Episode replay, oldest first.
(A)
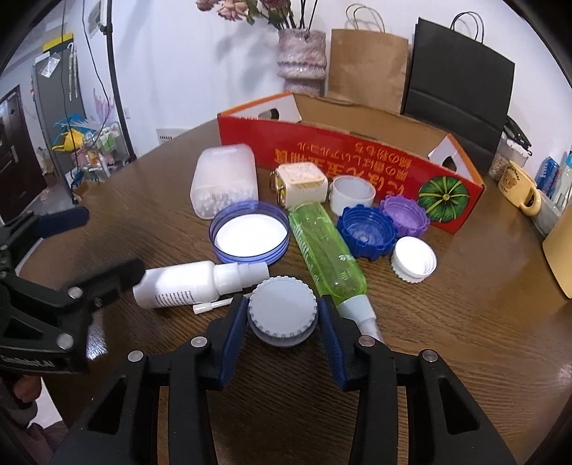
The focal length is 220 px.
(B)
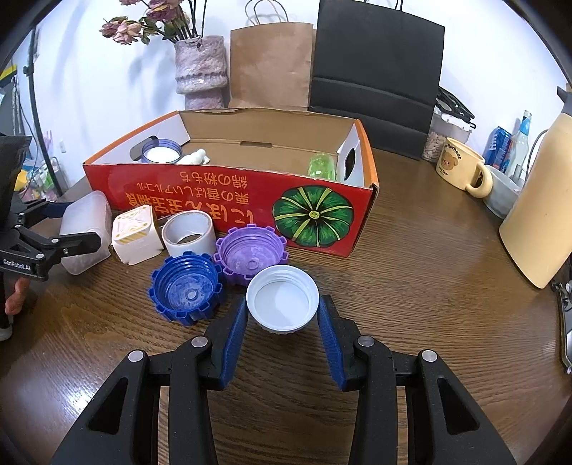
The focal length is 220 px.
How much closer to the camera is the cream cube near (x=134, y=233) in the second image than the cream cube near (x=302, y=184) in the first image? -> 4.6 cm
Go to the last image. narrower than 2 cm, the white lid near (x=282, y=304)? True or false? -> false
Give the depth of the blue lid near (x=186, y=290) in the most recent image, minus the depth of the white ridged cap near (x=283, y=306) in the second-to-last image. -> 3.4 cm
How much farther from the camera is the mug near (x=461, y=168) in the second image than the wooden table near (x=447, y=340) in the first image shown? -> 16.8 cm
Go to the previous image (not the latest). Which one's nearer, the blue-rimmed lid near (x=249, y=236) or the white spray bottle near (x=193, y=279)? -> the white spray bottle
